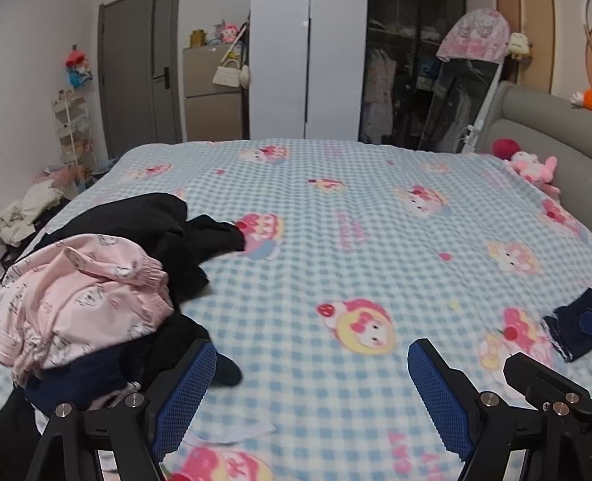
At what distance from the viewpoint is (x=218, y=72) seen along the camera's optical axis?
163.9 centimetres

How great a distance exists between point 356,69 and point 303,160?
109.8 centimetres

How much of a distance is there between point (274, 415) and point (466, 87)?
242.5 cm

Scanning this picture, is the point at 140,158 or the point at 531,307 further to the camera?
the point at 140,158

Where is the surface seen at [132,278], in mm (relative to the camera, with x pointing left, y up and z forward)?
(182, -38, 269)

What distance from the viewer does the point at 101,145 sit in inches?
85.52

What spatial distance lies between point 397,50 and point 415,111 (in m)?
0.501

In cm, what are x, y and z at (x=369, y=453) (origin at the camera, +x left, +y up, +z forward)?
(-8.1, -23.6, 23.6)

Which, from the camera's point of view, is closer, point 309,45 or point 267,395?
point 267,395

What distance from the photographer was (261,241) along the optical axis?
0.606 m

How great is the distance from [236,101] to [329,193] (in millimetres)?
1400

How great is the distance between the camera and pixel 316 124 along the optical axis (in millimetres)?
1844

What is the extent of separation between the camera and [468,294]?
457mm

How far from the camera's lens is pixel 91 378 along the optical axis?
18.6 centimetres

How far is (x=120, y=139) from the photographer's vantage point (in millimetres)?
2279

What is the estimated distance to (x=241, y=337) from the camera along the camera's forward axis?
38.9 cm

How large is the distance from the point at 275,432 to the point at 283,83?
1.920 metres

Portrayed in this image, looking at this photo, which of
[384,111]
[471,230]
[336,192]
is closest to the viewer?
[471,230]

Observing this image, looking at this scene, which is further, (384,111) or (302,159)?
(384,111)

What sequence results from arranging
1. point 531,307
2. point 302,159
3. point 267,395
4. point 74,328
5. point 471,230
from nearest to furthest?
point 74,328
point 267,395
point 531,307
point 471,230
point 302,159

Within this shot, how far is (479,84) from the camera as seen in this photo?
5.389 feet

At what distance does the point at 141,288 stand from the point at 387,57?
208.0 cm

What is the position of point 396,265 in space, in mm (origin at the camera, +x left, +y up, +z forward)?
(-205, -50, 544)
